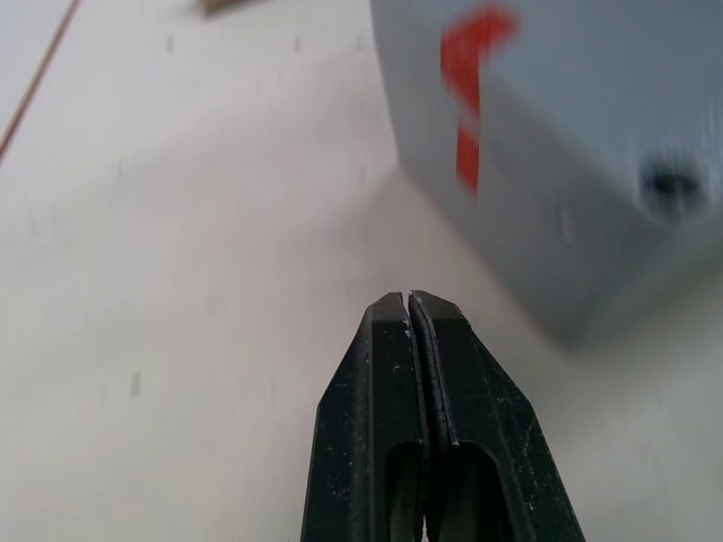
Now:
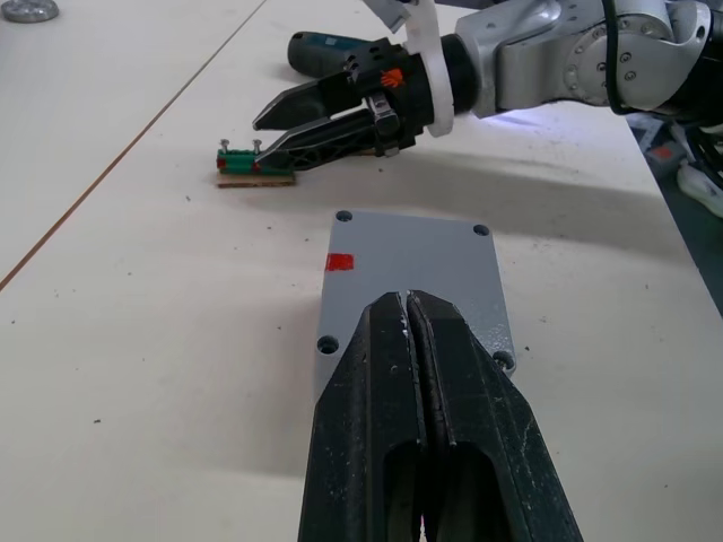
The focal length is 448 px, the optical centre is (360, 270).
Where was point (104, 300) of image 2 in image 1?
[88, 194]
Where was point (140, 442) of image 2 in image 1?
[199, 381]
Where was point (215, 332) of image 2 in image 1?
[260, 189]
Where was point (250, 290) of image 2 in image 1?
[293, 115]
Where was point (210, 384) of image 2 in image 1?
[279, 266]
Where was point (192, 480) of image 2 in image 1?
[299, 421]
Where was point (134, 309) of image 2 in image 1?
[133, 193]
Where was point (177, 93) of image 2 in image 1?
out of view
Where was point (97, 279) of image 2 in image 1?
[70, 168]
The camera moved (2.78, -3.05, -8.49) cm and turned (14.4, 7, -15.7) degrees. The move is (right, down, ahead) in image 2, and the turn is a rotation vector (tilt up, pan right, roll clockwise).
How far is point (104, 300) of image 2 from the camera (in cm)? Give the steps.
In image 1: (88, 194)
Lens distortion: small
With the camera's turn undone = (88, 194) rotated by (-14.4, -7, 15.7) degrees = (36, 223)
Shift in y = 223 - 300 = -77 px
Pixels from centre = 223 - 270 = -47 px
Depth = (focal length · move down - pixels from centre · move ahead) / shift = (448 · (-3.05) - (-47) · (-8.49)) / (-77) = (-1366.4 - 399.03) / (-77) = -1765.43 / (-77) = 22.9 cm
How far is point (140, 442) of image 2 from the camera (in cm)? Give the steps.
In image 1: (199, 381)
Lens distortion: small
With the camera's turn undone = (199, 381) rotated by (-14.4, -7, 15.7) degrees = (71, 455)
Shift in x = 71 - 140 = -69 px
Pixels from centre = 71 - 360 = -289 px
Depth = (focal length · move right - pixels from centre · move ahead) / shift = (448 · 2.78 - (-289) · (-8.49)) / (-69) = (1245.44 - 2453.61) / (-69) = -1208.17 / (-69) = 17.5 cm
